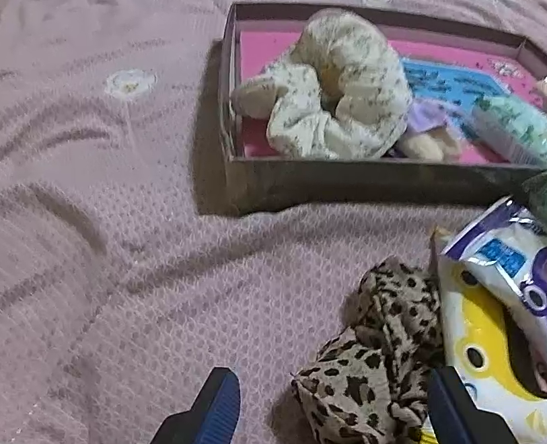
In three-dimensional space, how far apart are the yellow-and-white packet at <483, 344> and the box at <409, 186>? 0.083 m.
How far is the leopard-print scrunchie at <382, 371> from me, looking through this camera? 0.128 m.
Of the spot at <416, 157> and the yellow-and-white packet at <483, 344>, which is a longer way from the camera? The spot at <416, 157>.
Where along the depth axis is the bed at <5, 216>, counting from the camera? 0.177 m.
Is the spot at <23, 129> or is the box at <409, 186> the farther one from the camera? The spot at <23, 129>.
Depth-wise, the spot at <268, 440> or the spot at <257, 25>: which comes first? The spot at <268, 440>.
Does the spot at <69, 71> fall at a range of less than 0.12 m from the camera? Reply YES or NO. NO.
